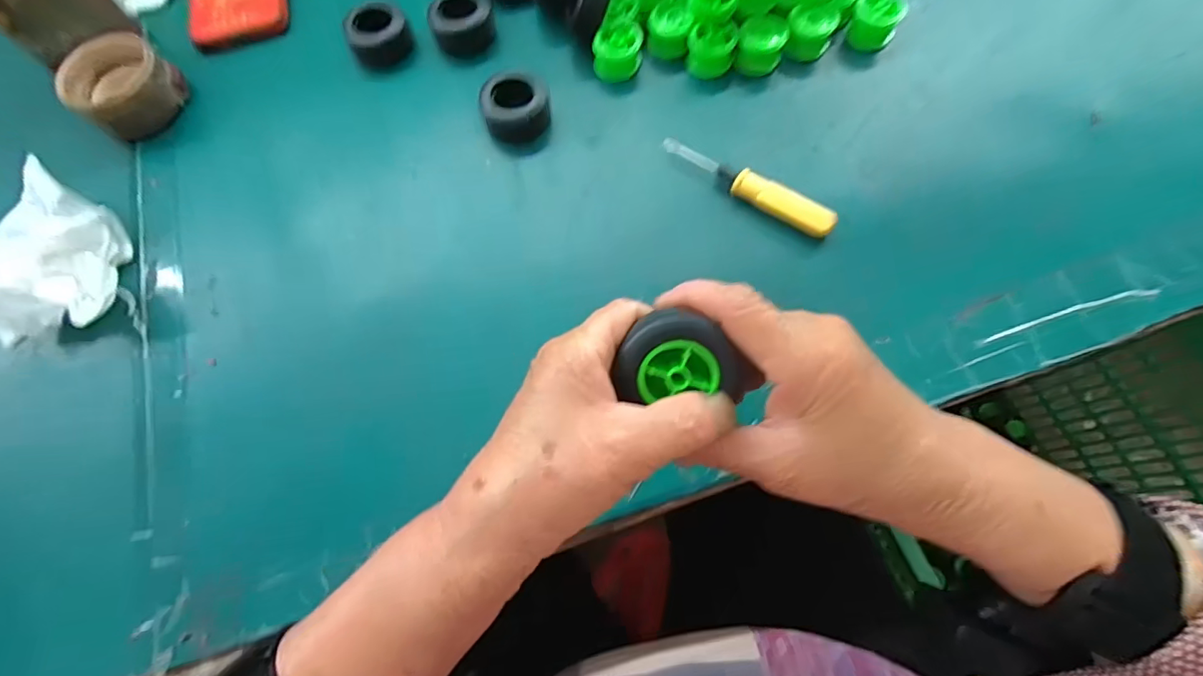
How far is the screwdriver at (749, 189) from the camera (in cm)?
33.4
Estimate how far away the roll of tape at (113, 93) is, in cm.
37.9
